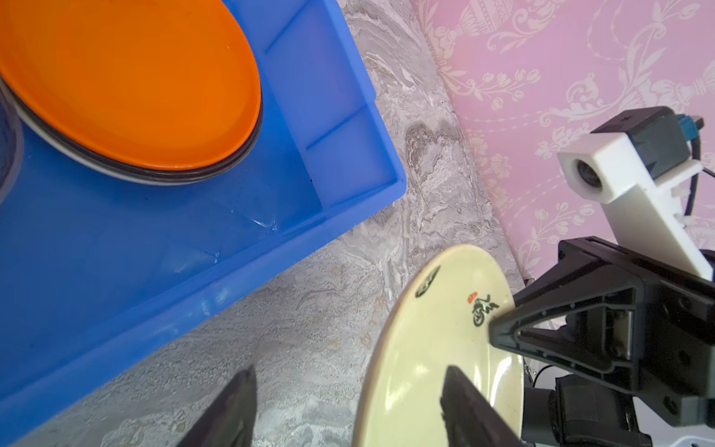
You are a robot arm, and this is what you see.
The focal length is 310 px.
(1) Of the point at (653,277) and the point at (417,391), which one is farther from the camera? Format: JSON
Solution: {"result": "point at (653,277)"}
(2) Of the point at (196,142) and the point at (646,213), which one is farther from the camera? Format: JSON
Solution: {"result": "point at (196,142)"}
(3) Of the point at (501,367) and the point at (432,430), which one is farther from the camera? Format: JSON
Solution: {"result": "point at (501,367)"}
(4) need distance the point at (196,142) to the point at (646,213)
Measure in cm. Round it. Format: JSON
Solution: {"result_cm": 27}
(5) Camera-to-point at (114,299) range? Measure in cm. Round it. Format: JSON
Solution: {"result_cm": 18}
